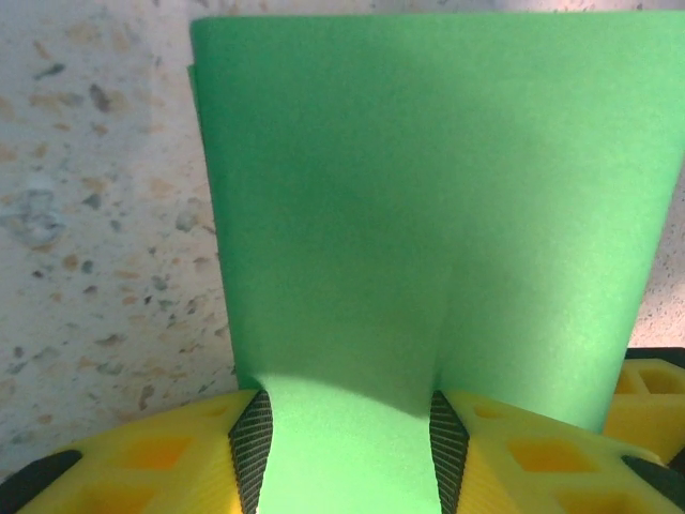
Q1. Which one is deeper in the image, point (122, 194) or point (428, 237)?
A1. Point (428, 237).

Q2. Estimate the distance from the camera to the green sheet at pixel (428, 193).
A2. 8.8 cm.

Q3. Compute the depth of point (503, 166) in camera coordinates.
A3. 8.8 cm.

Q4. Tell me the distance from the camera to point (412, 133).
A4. 8.3 cm.

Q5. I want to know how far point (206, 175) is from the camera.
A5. 7.1 cm.

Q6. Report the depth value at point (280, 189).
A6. 7.8 cm.

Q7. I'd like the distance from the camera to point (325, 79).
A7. 7.4 cm.

